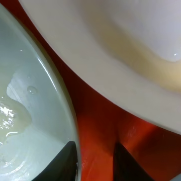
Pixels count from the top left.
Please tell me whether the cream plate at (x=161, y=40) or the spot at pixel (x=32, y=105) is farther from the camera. spot at pixel (x=32, y=105)
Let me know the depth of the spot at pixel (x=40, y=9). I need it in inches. 2.7
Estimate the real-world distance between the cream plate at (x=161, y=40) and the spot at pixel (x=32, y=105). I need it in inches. 3.2
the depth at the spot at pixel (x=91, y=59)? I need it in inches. 2.8
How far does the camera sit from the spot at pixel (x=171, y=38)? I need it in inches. 2.7
